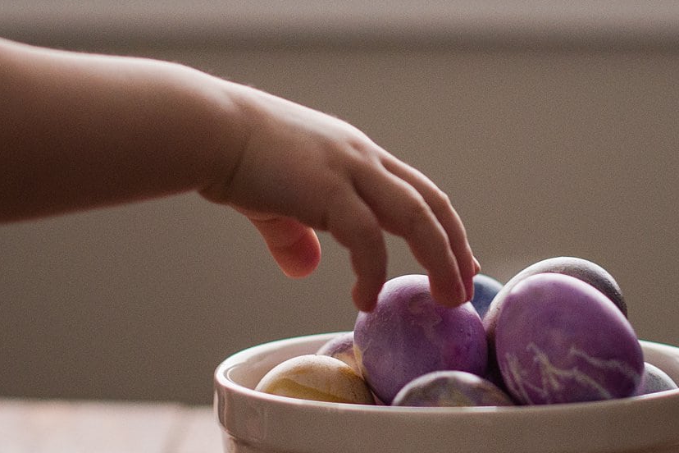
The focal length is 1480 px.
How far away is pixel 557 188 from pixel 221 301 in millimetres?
340

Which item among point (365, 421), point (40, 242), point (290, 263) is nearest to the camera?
point (365, 421)

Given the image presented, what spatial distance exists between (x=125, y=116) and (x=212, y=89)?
0.13ft

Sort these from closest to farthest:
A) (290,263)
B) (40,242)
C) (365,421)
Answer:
(365,421)
(290,263)
(40,242)

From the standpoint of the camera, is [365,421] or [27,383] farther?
[27,383]

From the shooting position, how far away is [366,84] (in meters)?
1.40

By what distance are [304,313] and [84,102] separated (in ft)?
2.91

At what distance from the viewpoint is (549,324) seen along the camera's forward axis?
569 mm

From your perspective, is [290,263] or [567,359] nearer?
[567,359]

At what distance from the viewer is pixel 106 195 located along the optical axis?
0.56m

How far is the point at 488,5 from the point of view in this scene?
4.41 feet

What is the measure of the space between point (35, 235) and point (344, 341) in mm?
832

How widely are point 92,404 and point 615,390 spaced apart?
65 cm

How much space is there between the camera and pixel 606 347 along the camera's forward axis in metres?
0.56

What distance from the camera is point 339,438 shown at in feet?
1.81

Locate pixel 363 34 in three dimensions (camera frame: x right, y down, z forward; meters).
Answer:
(0.02, -0.18, 1.37)

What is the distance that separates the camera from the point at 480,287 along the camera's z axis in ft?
2.23

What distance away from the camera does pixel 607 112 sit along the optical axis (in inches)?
54.7

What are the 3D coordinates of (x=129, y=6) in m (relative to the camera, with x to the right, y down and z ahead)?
(-0.19, -0.20, 1.36)

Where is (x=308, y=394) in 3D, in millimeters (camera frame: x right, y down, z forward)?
(-12, 68, 604)

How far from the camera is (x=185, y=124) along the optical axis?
1.85ft

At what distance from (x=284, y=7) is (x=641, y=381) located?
0.83m
